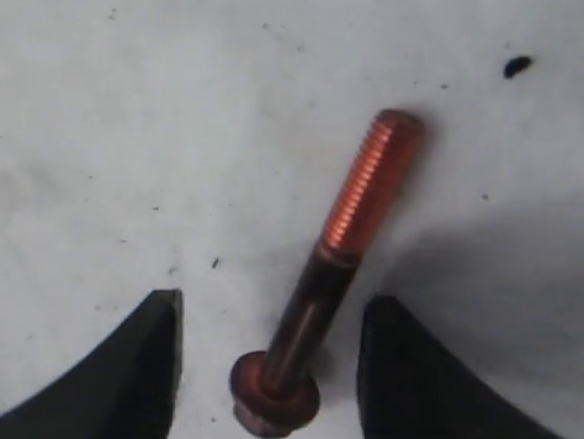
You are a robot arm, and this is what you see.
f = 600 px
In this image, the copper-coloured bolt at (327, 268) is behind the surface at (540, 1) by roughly 2.4 centimeters.
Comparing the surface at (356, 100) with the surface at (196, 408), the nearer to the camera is the surface at (356, 100).
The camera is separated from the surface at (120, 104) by 14.4 centimeters.
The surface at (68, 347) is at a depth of 18.5 centimeters.
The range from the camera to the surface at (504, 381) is 12.2 centimeters.
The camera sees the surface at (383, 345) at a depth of 10.4 centimeters.
